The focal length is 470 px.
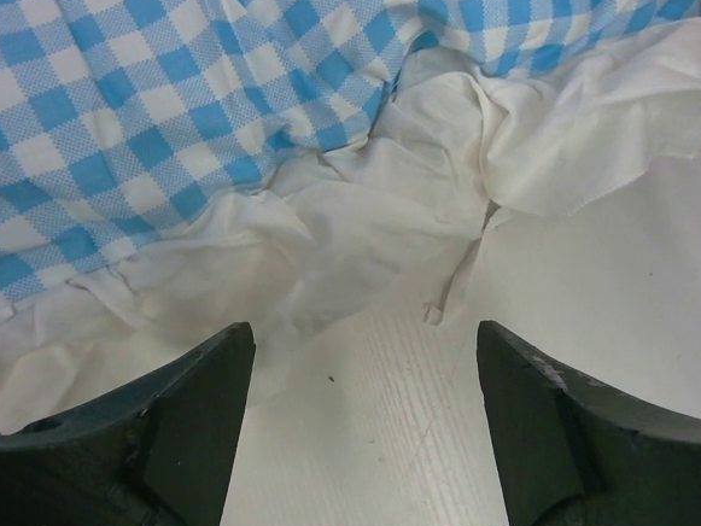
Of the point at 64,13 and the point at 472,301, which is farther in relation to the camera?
the point at 472,301

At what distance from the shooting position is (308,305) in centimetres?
16.5

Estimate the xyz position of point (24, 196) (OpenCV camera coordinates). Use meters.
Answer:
(-0.089, -0.018, 0.131)

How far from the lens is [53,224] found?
13.7cm

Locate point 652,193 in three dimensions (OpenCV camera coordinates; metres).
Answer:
(0.199, -0.046, 0.300)

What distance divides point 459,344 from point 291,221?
144 millimetres

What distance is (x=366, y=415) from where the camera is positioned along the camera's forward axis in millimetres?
246

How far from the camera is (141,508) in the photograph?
0.077 meters

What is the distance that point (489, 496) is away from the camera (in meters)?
0.248

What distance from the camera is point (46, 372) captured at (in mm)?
146

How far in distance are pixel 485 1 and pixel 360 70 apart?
0.161 ft

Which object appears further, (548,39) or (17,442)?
(548,39)

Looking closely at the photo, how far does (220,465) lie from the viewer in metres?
0.116

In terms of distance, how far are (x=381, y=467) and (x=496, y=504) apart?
0.221ft

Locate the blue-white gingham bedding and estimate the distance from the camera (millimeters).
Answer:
(122, 104), 136 millimeters

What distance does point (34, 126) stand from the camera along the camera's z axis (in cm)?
13.1

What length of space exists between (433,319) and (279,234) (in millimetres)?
132
